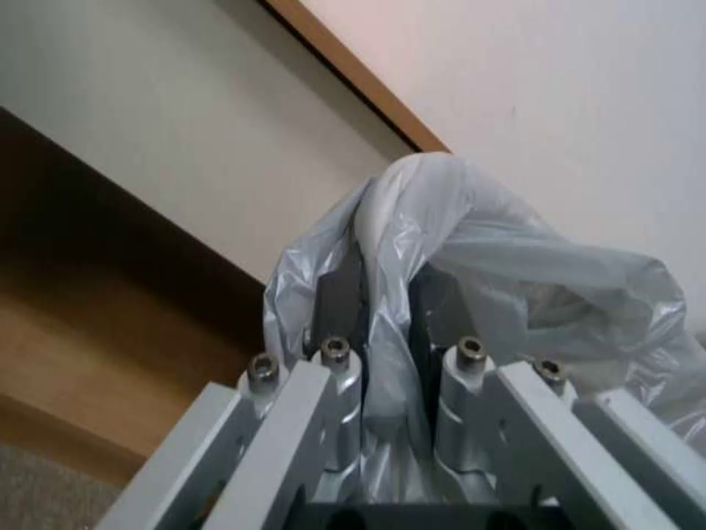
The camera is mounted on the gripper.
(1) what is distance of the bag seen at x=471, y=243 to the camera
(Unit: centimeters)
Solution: 14.4 cm
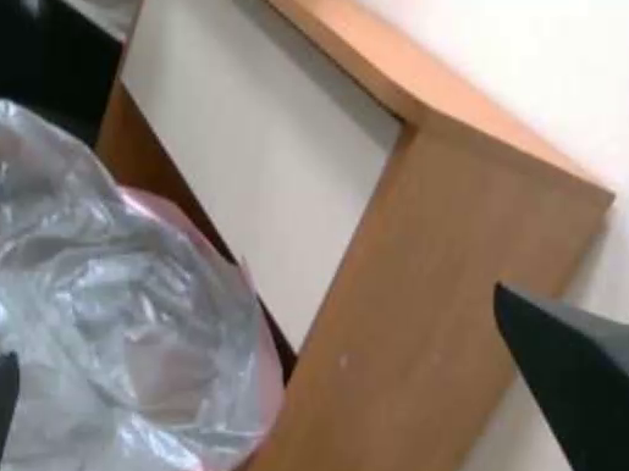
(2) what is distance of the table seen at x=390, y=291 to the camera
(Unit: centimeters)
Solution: 46.0 cm
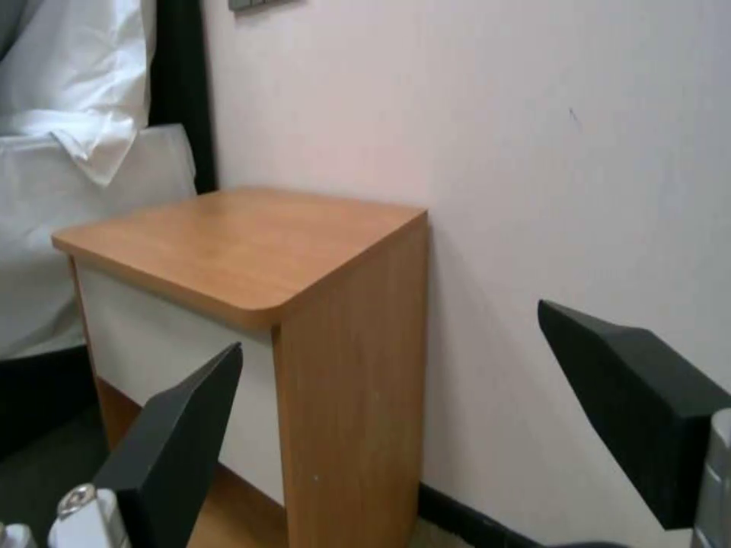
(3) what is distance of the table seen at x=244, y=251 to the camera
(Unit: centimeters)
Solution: 41.1 cm
